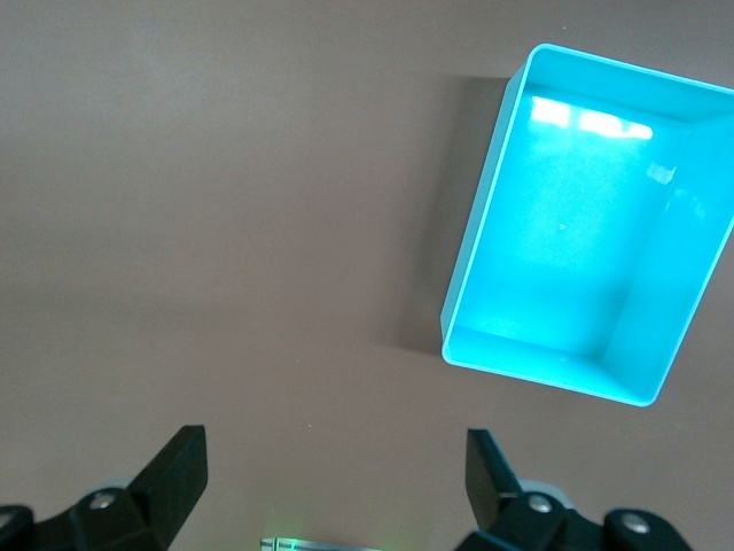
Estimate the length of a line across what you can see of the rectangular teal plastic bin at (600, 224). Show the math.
Physical size ≈ 31.9 cm
Opposite edges: (554, 385), (643, 67)
Size in the image = sqrt((643 - 554)^2 + (385 - 67)^2) = 330 px
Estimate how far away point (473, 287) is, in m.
0.554
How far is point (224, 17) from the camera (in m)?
0.487
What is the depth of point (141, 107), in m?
0.513
